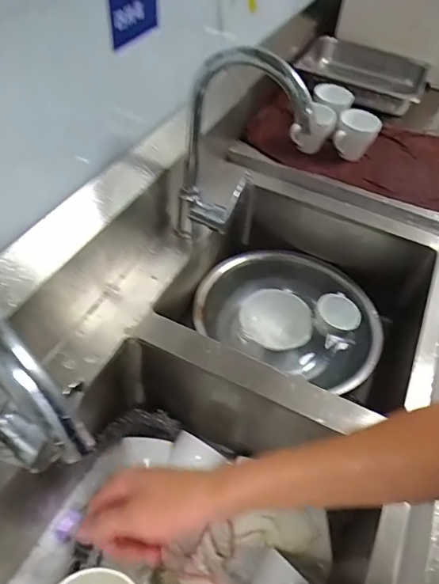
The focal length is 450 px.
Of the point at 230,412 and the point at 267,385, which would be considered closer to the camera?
the point at 267,385

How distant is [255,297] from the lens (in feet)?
2.954

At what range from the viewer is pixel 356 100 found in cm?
101.8

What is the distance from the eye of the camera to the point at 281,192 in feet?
2.914

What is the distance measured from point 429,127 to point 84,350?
3.010 ft

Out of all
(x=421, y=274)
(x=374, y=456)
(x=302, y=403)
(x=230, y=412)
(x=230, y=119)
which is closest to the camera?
(x=374, y=456)

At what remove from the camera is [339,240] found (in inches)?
35.94

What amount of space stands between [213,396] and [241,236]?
0.434 m

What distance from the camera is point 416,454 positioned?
0.342 meters

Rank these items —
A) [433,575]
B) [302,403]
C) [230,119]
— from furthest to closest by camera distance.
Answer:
[230,119] > [302,403] > [433,575]

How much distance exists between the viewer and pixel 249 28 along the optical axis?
84.6 centimetres

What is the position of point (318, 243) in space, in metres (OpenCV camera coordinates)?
(0.209, -0.103, 0.947)

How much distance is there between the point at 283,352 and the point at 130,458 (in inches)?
13.27

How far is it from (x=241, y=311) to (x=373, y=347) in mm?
259

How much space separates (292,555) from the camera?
2.164 feet

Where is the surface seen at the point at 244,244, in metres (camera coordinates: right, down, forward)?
(0.059, -0.114, 1.063)

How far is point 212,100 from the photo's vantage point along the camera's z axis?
939mm

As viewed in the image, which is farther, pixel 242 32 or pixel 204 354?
pixel 242 32

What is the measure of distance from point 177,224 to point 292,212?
262 millimetres

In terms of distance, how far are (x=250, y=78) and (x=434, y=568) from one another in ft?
2.538

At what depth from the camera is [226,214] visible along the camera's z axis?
0.749 meters

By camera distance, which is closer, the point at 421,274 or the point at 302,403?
the point at 302,403

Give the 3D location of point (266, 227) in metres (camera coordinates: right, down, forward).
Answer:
(0.104, -0.142, 0.985)
